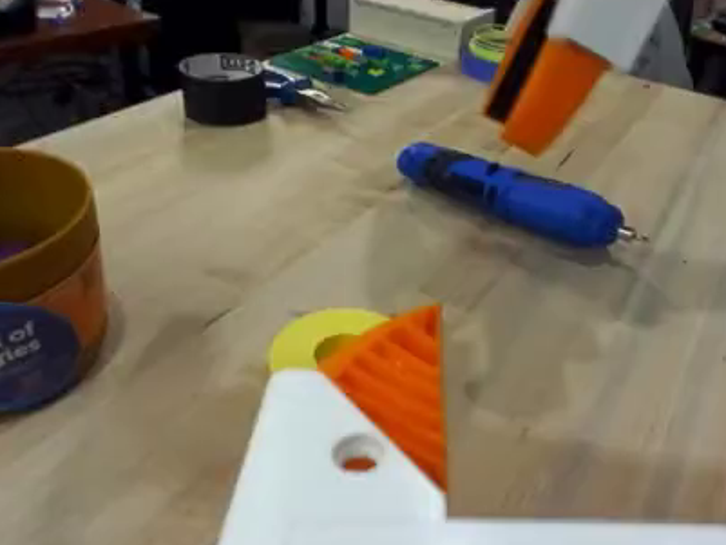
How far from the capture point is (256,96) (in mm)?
708

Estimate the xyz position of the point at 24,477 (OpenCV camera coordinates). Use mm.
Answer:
(-164, 101, 343)

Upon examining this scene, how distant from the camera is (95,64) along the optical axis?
11.616 feet

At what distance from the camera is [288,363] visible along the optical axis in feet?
1.277

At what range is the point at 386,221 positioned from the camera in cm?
55.7

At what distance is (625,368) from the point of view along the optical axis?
0.409 metres

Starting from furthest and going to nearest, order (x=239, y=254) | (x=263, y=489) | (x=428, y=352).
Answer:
(x=239, y=254), (x=428, y=352), (x=263, y=489)

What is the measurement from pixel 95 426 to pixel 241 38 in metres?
2.206

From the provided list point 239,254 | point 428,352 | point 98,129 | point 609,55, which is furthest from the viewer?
point 98,129

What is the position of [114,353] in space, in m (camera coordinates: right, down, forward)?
(-0.148, 0.049, 0.417)

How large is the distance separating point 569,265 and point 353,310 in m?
0.190

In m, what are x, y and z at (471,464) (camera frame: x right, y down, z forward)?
(0.058, 0.103, 0.347)

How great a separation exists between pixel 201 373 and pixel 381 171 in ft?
0.986

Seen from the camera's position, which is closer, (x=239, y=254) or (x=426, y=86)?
(x=239, y=254)

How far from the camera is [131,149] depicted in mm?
650

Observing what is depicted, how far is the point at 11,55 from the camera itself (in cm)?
122.0

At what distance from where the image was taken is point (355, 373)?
0.531 ft

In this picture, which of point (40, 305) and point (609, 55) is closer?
point (609, 55)

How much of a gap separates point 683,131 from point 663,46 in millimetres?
903

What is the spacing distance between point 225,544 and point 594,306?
399mm

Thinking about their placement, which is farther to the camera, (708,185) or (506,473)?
(708,185)

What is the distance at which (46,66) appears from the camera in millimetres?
3501

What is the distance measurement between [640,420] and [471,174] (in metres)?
0.263
